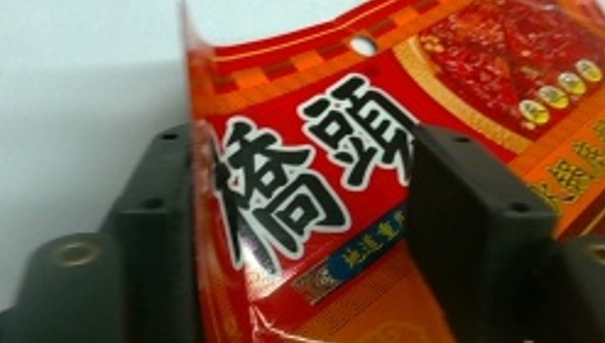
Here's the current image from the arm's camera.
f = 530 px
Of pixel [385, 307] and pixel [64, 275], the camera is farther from pixel [385, 307].
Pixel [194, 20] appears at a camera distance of 13.5 cm.
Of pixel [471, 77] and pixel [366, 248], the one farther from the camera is pixel [471, 77].
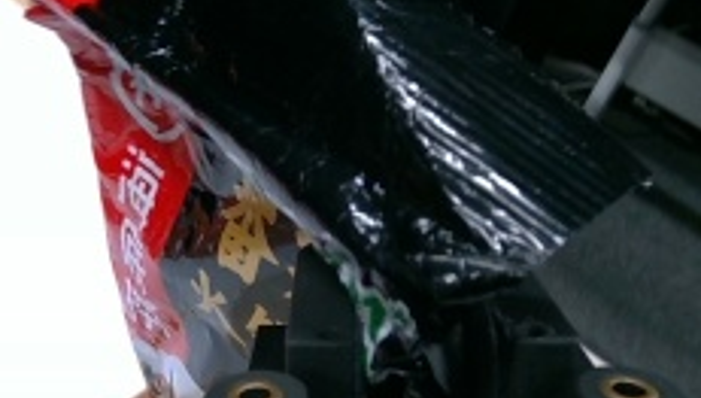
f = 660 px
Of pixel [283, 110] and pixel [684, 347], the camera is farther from pixel [684, 347].
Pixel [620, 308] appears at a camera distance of 136.1 cm.
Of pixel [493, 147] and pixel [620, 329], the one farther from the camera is pixel [620, 329].
